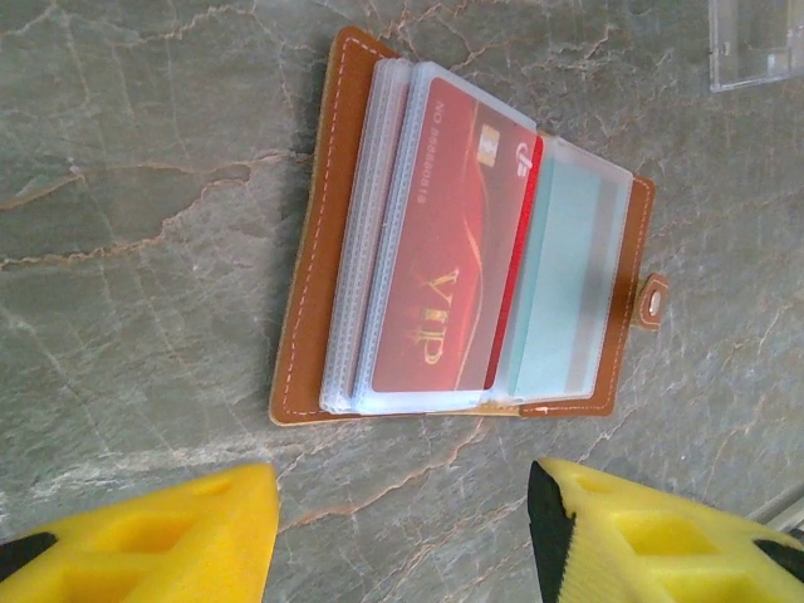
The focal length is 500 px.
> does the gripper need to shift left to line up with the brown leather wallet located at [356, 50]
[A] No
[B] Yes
B
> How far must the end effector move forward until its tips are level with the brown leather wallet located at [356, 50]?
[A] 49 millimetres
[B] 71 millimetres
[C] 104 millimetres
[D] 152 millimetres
B
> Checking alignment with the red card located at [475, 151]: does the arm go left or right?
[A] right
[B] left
A
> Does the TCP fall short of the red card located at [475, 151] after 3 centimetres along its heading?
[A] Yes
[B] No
A
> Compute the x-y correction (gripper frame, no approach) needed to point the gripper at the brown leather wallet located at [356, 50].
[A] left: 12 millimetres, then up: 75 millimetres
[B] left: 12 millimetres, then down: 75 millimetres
A
